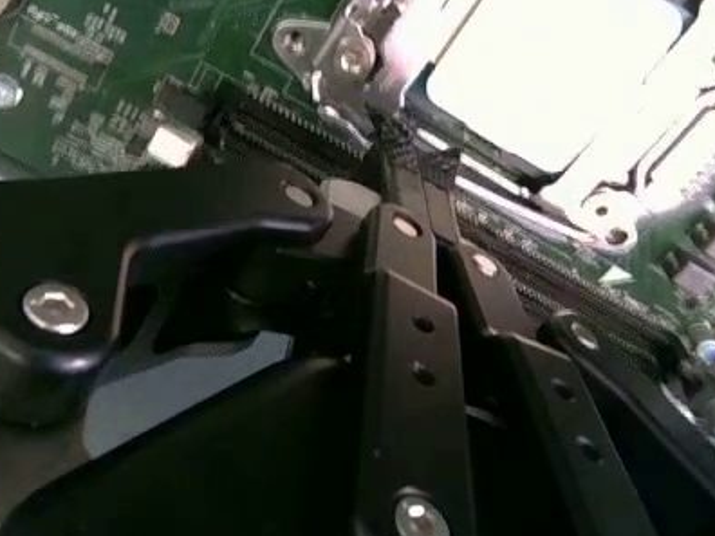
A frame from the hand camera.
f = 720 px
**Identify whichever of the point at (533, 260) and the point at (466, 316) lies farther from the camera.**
Of the point at (533, 260) and the point at (466, 316), the more distant from the viewpoint is the point at (533, 260).

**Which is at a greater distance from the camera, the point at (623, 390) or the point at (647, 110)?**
Checking the point at (623, 390) against the point at (647, 110), the farther from the camera turns out to be the point at (647, 110).

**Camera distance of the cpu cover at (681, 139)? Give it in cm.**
The camera is separated from the cpu cover at (681, 139) by 16.2 centimetres.

